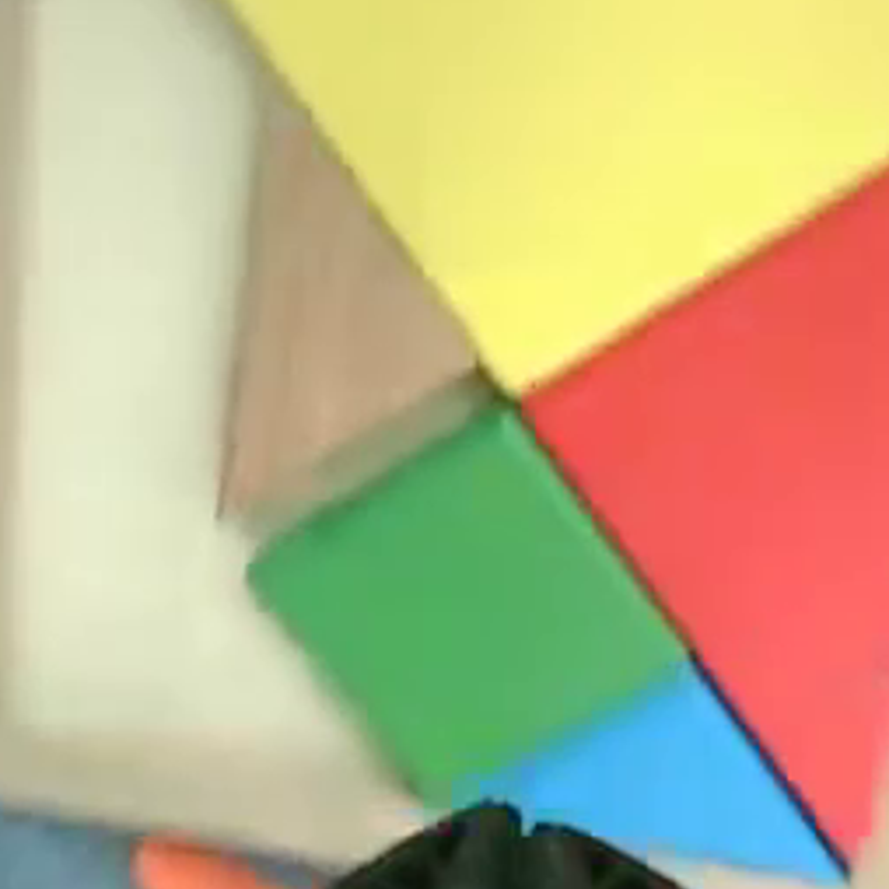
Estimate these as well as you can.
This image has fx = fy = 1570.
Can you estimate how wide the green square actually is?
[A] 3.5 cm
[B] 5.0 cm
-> A
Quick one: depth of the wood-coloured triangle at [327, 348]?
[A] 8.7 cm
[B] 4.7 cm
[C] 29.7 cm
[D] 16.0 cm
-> D
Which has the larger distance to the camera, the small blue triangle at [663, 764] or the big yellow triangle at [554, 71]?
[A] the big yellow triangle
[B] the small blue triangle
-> B
